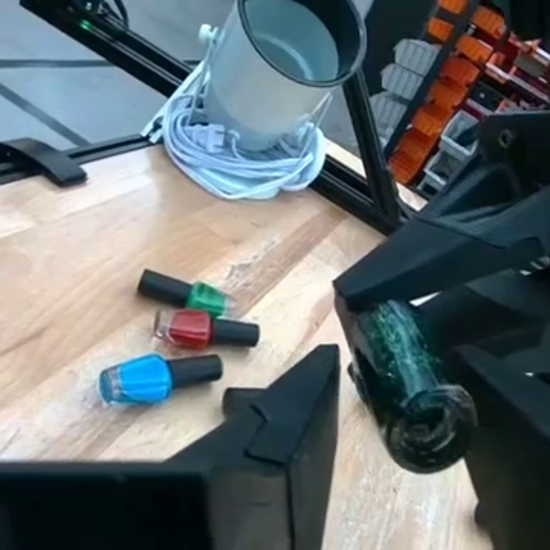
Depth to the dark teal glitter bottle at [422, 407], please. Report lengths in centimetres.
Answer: about 8.5 cm
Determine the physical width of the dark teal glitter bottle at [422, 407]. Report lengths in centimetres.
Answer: about 1.5 cm
